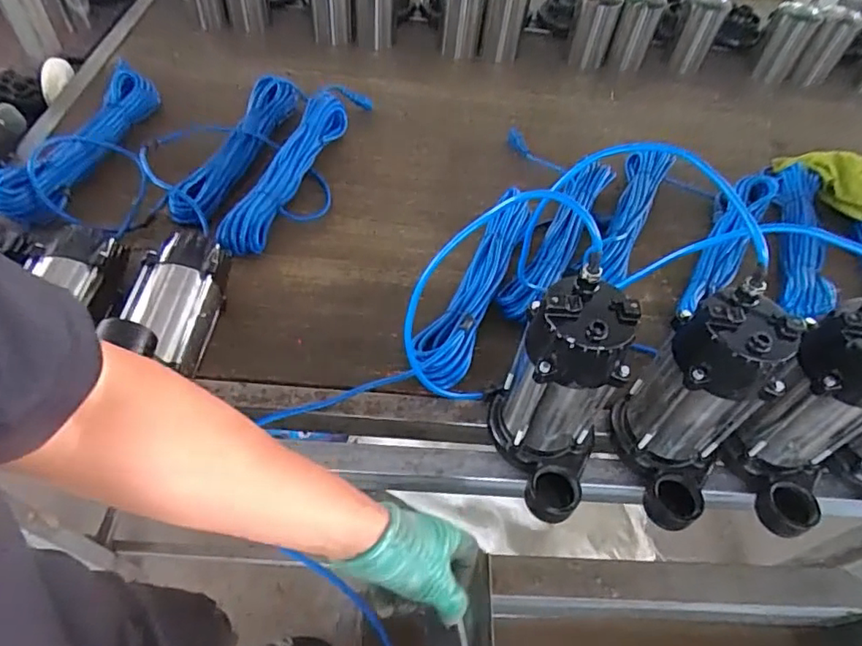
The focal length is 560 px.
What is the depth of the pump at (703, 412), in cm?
57.4
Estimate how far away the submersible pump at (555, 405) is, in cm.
56.6
